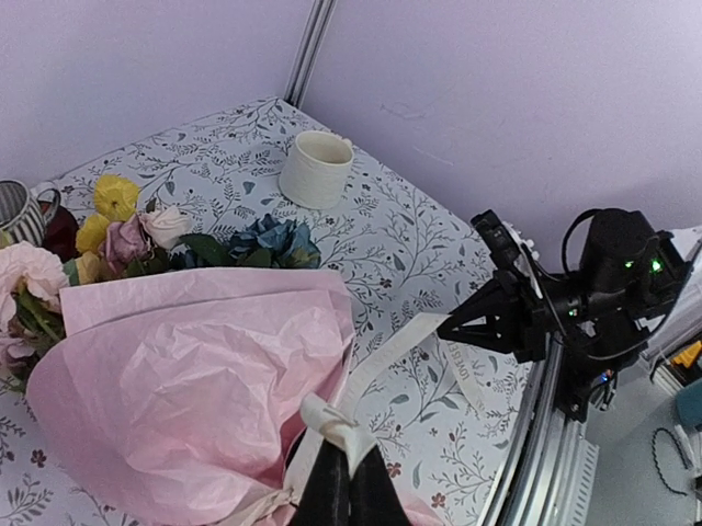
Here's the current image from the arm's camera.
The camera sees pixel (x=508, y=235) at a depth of 32 centimeters.
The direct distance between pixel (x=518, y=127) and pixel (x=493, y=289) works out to 40 centimeters.
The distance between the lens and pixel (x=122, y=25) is 36 centimeters.
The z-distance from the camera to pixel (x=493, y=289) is 35 centimeters.
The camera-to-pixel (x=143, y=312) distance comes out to 20 centimeters.
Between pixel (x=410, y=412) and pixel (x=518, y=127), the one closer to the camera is pixel (x=410, y=412).
